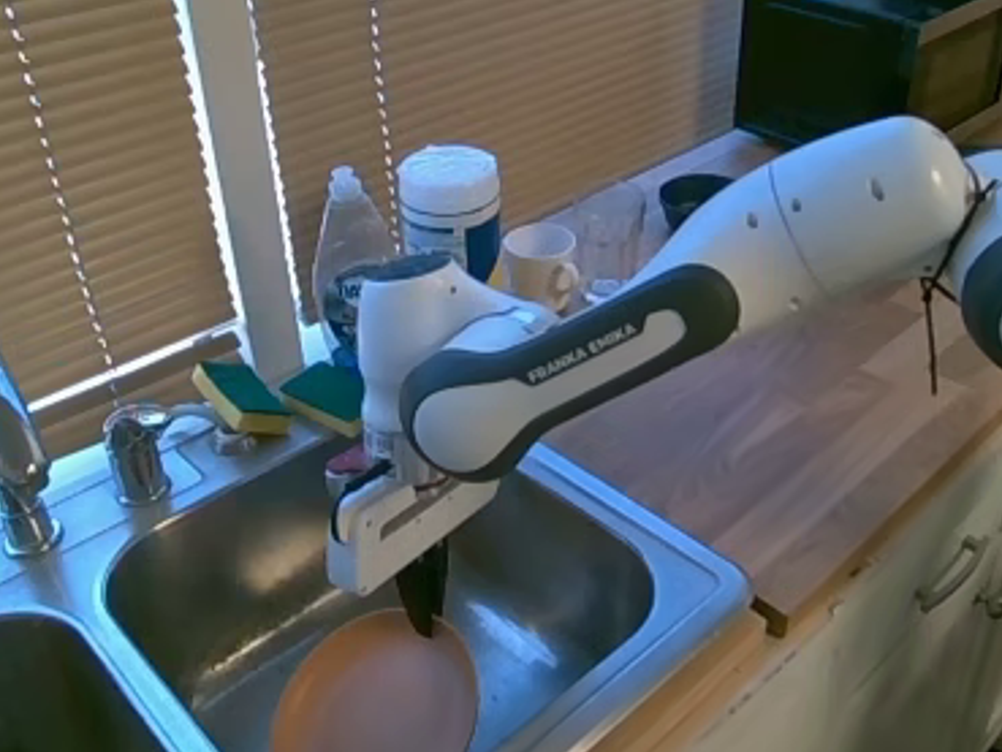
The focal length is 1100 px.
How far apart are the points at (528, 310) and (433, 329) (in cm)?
7.7
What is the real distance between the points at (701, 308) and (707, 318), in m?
0.008
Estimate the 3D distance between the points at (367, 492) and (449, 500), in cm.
9.9
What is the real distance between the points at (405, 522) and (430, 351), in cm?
15.5
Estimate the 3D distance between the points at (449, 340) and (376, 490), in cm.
13.8
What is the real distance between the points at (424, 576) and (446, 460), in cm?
22.7
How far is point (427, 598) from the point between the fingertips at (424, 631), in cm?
4.6
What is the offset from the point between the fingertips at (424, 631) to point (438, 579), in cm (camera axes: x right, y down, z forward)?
1.4, -5.1, -1.6
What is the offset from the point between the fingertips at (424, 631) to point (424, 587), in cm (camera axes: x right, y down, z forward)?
0.3, -4.9, -3.3
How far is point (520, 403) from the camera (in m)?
0.76
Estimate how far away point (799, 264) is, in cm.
73.7
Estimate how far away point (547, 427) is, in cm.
76.3
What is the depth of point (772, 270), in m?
0.74
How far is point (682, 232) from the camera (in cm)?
76.6
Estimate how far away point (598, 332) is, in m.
0.74
